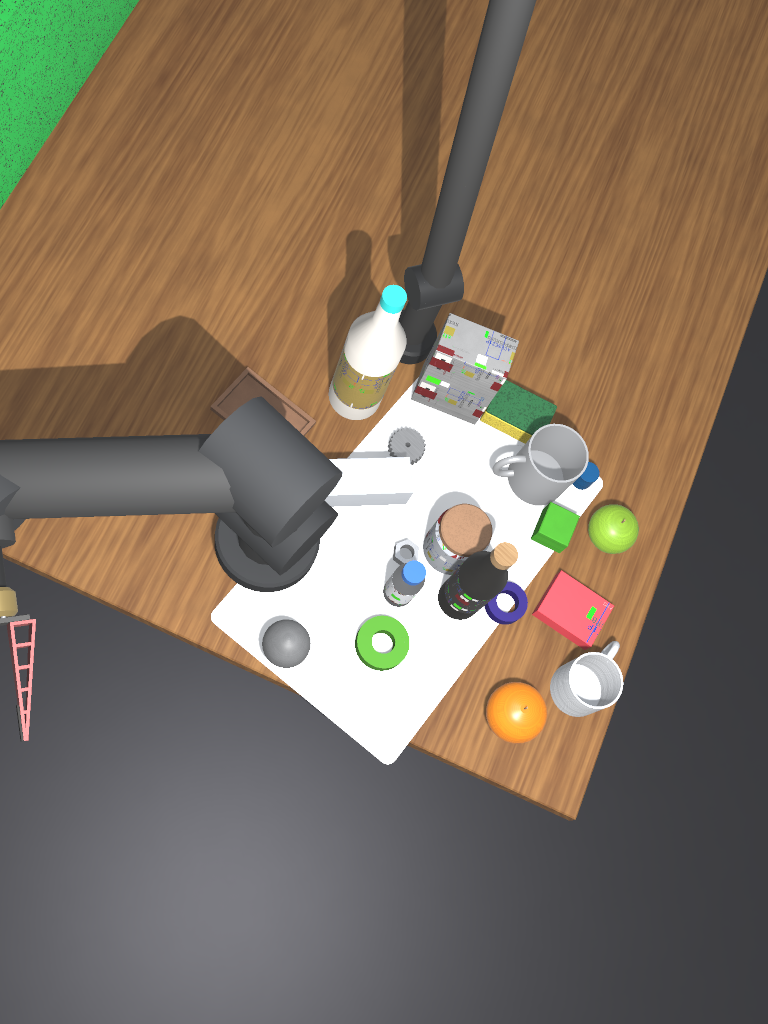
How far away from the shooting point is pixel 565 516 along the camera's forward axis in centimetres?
161.2

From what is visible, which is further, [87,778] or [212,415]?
[87,778]

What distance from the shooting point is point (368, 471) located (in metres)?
1.563

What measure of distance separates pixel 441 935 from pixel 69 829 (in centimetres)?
76.9

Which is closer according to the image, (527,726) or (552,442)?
(527,726)

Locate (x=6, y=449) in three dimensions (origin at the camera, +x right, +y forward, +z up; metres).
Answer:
(-0.381, 1.155, 0.063)

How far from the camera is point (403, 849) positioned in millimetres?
2342

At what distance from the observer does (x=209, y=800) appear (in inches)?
90.60

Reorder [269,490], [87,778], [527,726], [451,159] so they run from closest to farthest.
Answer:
[269,490]
[451,159]
[527,726]
[87,778]

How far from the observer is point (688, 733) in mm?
2530

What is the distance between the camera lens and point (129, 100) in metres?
1.731

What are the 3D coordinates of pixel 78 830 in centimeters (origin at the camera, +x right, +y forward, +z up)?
(-59.7, 223.9, -62.3)

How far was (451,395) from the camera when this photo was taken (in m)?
1.613

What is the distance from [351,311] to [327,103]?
0.361 metres

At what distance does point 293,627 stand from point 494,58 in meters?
0.721

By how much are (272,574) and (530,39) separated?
1031 millimetres

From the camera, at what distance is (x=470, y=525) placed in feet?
4.964
